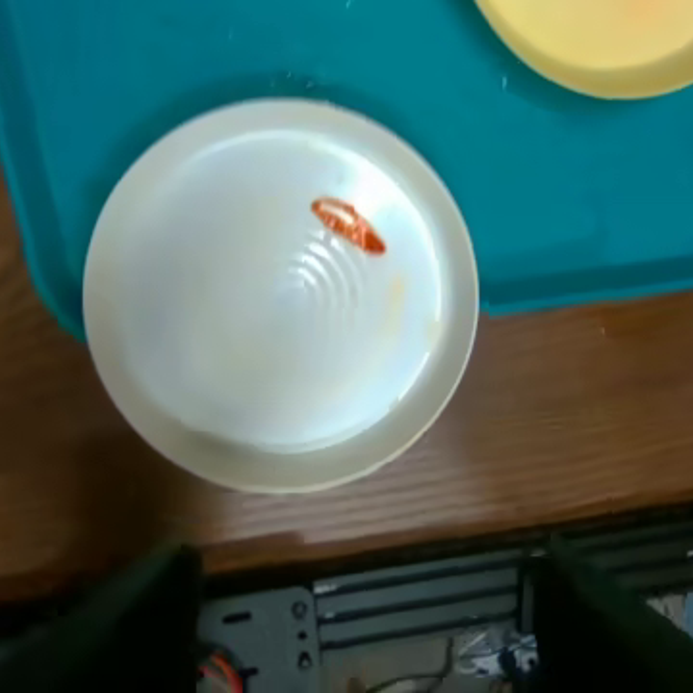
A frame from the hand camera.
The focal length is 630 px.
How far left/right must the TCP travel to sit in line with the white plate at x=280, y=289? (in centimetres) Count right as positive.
-4.5

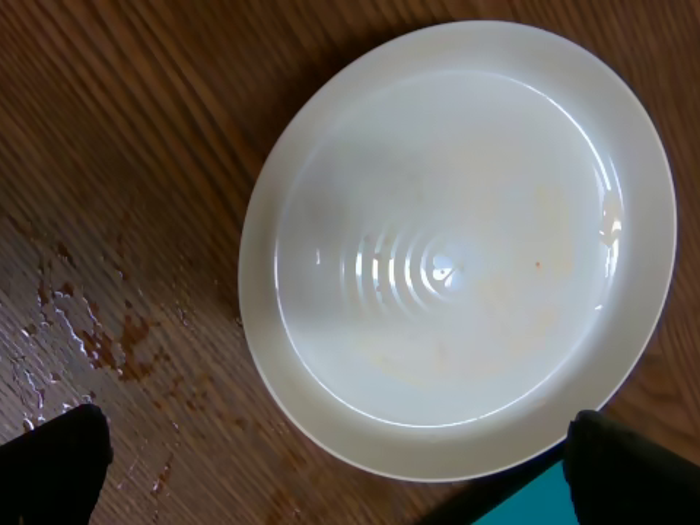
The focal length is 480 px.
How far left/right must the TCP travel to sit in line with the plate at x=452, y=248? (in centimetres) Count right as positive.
5.2

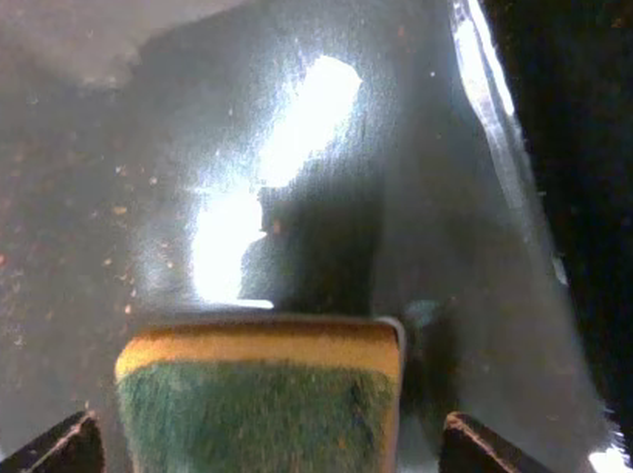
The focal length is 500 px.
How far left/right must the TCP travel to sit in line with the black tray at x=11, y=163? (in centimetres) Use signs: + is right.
-6.2

